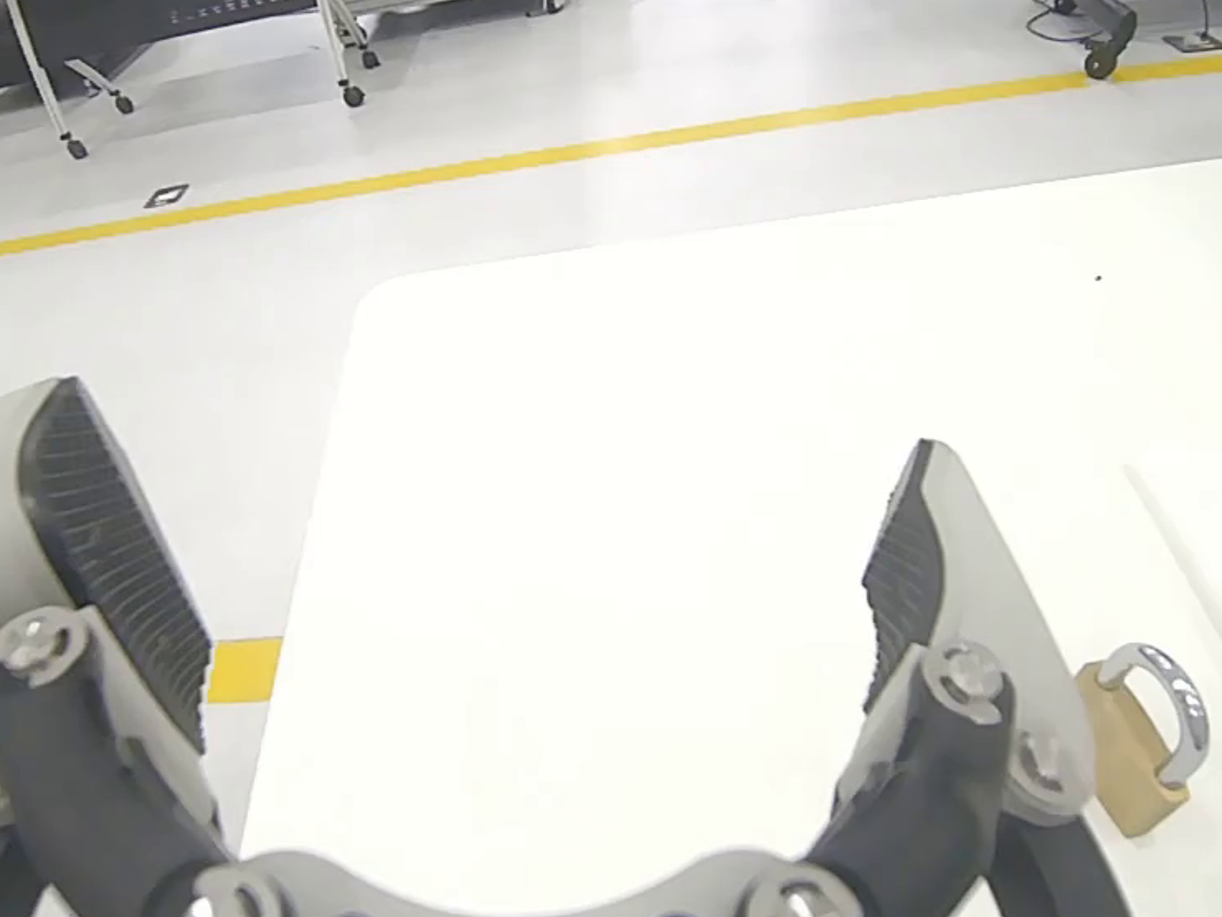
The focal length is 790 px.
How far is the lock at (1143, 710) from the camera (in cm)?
22.9
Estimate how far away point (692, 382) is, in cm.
40.5
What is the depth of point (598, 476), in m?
0.374
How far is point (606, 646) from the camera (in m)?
0.314
